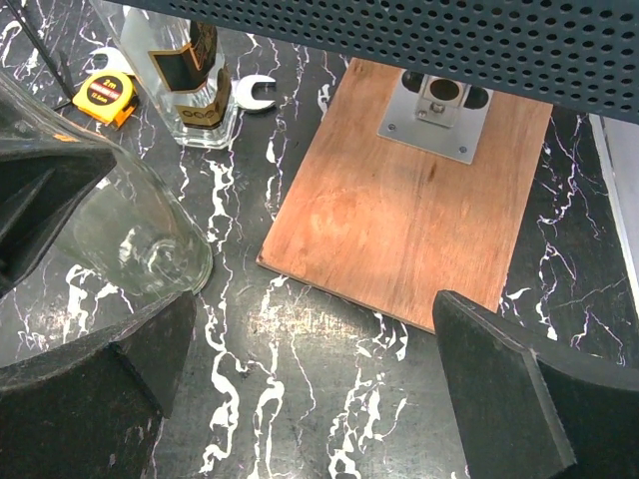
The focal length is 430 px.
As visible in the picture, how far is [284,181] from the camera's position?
446 mm

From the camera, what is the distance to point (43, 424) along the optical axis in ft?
0.217

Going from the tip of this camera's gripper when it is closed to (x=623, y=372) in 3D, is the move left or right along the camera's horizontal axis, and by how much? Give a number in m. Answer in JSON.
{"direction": "right", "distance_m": 0.057}

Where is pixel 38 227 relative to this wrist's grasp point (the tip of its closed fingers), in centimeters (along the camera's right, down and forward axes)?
(-12.6, -2.6, 4.7)

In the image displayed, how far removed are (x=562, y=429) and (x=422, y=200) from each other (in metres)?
0.361

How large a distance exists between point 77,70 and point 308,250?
35.1 centimetres

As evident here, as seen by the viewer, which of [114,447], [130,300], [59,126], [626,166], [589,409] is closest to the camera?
[589,409]

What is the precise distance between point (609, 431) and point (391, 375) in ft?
1.089

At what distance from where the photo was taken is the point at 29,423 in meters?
0.063

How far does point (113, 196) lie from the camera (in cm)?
25.9

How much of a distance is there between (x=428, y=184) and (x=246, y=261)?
0.194 metres

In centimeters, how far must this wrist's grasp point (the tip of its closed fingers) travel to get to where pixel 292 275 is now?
25.5

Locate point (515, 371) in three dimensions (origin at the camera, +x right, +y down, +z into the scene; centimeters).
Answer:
(4.1, 2.8, 9.0)

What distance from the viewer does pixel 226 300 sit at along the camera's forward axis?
0.404 m

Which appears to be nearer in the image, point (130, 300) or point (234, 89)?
point (130, 300)

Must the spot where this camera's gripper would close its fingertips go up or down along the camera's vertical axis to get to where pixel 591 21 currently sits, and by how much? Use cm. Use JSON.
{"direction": "up", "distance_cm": 7.9}

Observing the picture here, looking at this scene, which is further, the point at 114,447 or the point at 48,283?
the point at 48,283

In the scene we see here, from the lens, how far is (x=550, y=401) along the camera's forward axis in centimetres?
7.6

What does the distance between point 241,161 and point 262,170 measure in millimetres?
25

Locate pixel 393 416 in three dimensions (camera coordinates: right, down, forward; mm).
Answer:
(64, 152, 368)

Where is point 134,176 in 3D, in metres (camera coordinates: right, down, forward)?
(-0.116, -0.040, 0.271)

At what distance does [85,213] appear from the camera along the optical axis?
0.828ft

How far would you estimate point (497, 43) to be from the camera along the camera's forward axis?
0.433 ft

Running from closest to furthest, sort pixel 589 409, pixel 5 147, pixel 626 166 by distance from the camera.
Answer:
pixel 589 409
pixel 5 147
pixel 626 166

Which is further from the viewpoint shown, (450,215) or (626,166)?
(626,166)

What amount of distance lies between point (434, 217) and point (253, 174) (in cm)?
18.8

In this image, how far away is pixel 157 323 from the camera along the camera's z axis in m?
0.114
